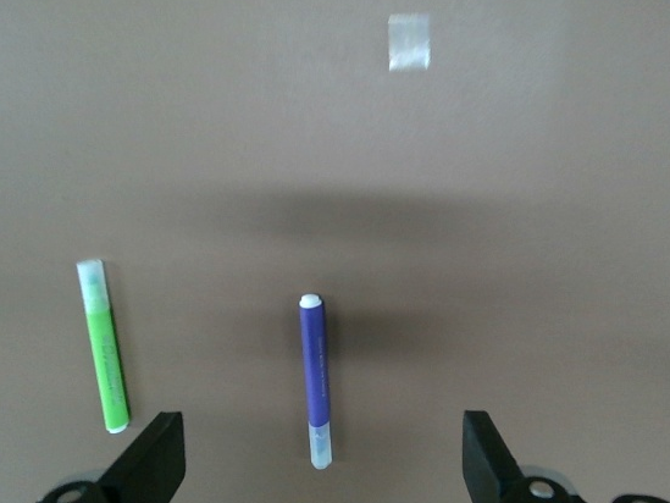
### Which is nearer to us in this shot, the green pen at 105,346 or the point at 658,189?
point at 658,189

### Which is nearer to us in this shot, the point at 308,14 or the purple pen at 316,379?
point at 308,14

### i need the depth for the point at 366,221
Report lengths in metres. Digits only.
0.312

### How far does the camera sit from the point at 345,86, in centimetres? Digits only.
29.2

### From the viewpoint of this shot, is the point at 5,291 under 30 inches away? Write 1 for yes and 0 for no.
1

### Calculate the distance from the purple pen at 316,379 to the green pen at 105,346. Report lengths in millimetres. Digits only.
153

